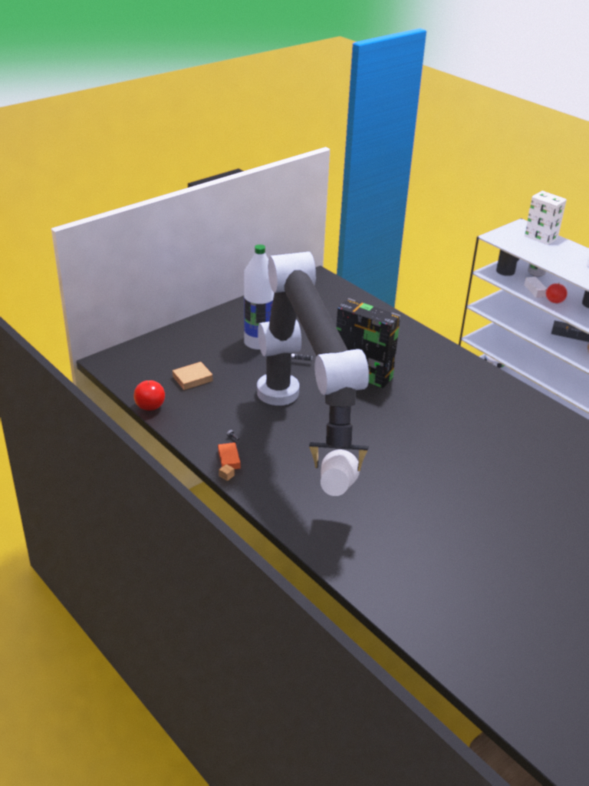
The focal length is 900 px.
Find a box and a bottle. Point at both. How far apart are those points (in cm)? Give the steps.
Box: at (192, 375), depth ≈ 247.5 cm
Bottle: at (256, 296), depth ≈ 252.7 cm
Gap in the image plane ≈ 28.3 cm
Depth gap = 252.7 - 247.5 = 5.2 cm
Total distance = sqrt(gap in the image plane^2 + depth gap^2) = sqrt(28.3^2 + 5.2^2) = 28.8 cm
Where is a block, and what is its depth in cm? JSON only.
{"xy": [226, 472], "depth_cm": 215.7}
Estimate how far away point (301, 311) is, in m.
2.040
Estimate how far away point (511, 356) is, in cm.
337.5
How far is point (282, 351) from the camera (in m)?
2.328
